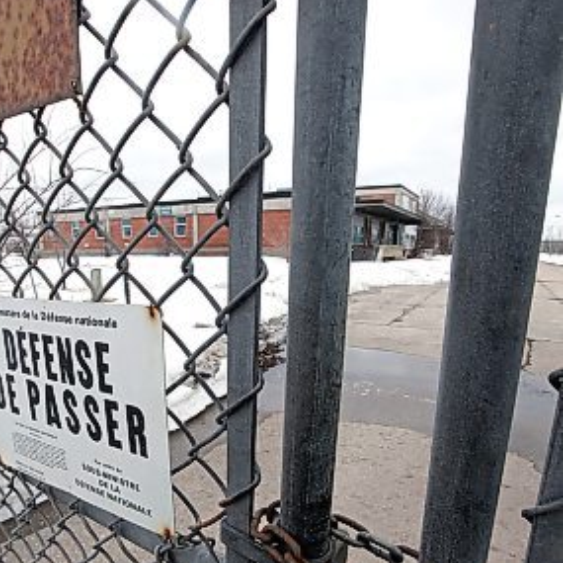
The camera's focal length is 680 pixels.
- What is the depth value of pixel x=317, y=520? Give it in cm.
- 53.6 cm
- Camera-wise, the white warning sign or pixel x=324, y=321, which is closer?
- pixel x=324, y=321
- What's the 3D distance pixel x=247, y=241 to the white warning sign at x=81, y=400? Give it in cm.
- 25.5 cm
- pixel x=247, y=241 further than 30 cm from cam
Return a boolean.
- true
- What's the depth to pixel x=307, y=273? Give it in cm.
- 48.6 cm
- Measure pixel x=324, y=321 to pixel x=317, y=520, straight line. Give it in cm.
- 16.1 cm
